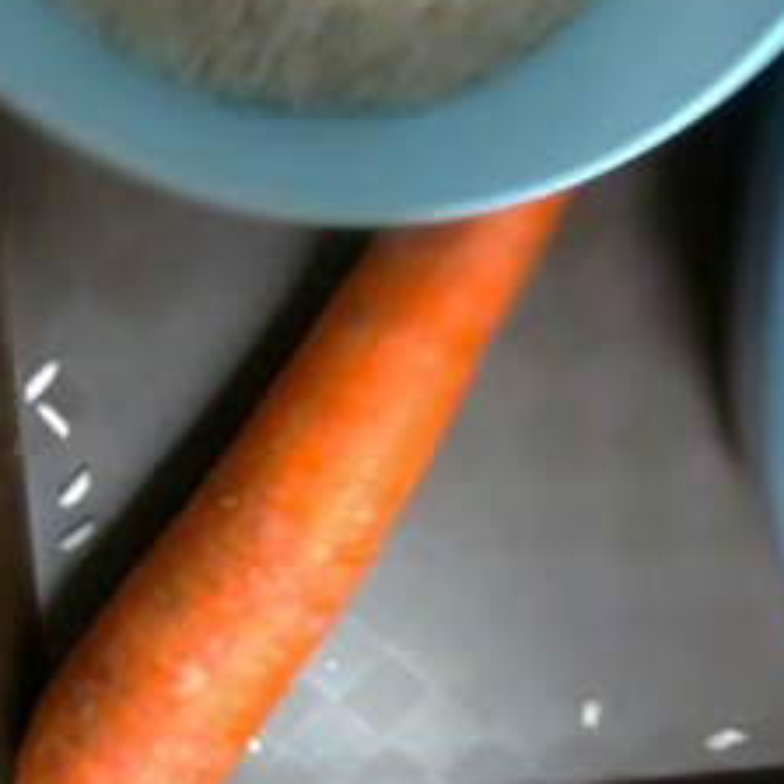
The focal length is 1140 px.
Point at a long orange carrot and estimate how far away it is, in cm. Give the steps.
Location: (162, 694)
Opposite edges: (223, 463), (367, 562)
Size in pixels = √((367 - 223)² + (562 - 463)²) = 175 px
True size ≈ 2.5 cm
Distance from the camera = focal length · true size / size in pixels = 1140 · 2.5 / 175 = 16.3 cm
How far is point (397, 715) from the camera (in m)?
0.198
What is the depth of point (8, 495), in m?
0.169
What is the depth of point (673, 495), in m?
0.192
